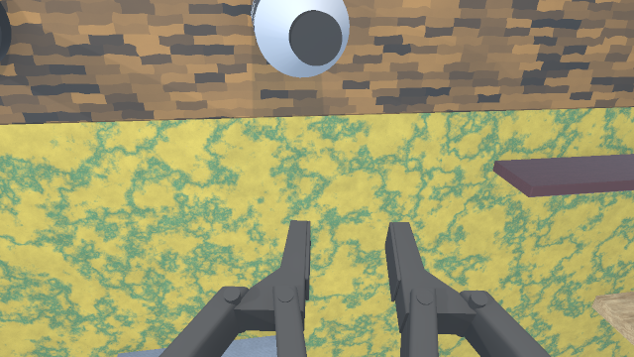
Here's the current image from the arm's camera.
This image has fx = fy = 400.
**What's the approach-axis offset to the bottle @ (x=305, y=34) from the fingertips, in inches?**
5.3

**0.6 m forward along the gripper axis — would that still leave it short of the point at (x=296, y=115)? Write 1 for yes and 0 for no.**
0

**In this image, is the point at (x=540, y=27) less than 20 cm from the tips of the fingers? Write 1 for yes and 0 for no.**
0

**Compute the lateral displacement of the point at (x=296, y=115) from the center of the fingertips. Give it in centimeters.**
left by 3.9

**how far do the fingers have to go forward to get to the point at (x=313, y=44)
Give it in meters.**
0.133

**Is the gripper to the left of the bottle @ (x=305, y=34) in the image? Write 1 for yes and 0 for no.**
0

